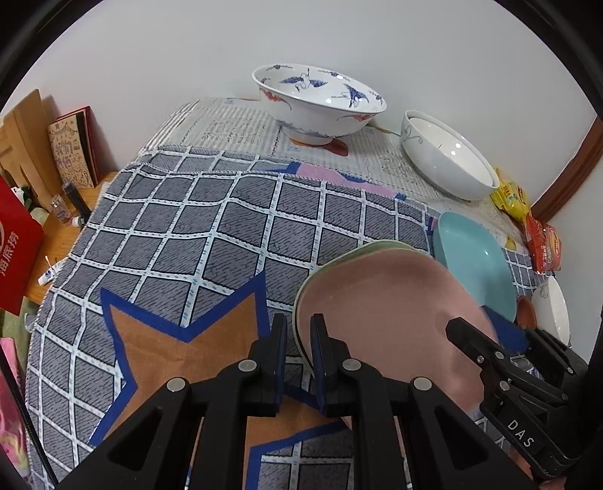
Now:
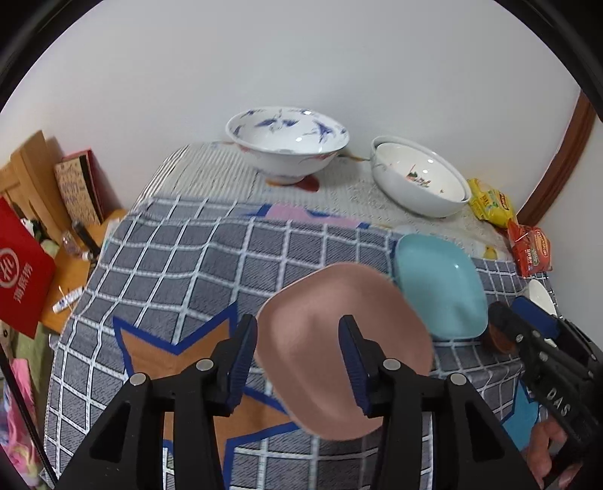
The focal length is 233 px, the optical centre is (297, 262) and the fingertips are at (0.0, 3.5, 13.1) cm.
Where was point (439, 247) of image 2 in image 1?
[473, 230]
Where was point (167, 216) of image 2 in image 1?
[175, 169]
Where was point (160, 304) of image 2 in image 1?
[164, 272]
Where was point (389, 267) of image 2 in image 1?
[428, 244]
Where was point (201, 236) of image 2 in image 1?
[218, 191]
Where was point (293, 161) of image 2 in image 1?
[331, 117]
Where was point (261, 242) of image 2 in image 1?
[293, 202]
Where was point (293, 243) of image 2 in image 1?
[329, 206]
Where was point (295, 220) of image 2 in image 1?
[330, 182]
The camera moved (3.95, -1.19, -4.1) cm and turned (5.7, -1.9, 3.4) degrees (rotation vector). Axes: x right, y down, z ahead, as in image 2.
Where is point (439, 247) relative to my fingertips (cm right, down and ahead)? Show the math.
Same point in image 1: (473, 230)
Lens distortion: too large to triangulate
Depth ≈ 27.8 cm
Right of the camera ≈ 19.5 cm
Down from the camera ≈ -2.0 cm
Offset = (right, down, depth) − fingertips = (19.5, -2.0, 27.8) − (0.0, 3.5, 13.1) = (19.5, -5.5, 14.7) cm
Is that point where the fingertips would close? no
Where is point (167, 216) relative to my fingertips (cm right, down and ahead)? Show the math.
Same point in image 1: (175, 169)
Lens distortion: large, but it has little effect on this depth
Corrected for the turn = (175, 169) rotated by (-5.7, 1.9, -3.4) degrees = (184, 203)
Disparity in x = 184 − 167 = 17 px
Pixels from centre = 184 − 297 = -113 px
Depth = (focal length × move right − pixels from centre × move ahead) ÷ disparity = (233 × 3.95 − (-113) × (-4.1)) ÷ 17 = (920.35 − 463.3) ÷ 17 = 457.05 ÷ 17 = 26.9 cm
Right of the camera ≈ -17.2 cm
Down from the camera ≈ -6.0 cm
Offset = (right, down, depth) − fingertips = (-17.2, -6.0, 26.9) − (0.0, 3.5, 13.1) = (-17.2, -9.5, 13.8) cm
Is that point where the fingertips would close? no
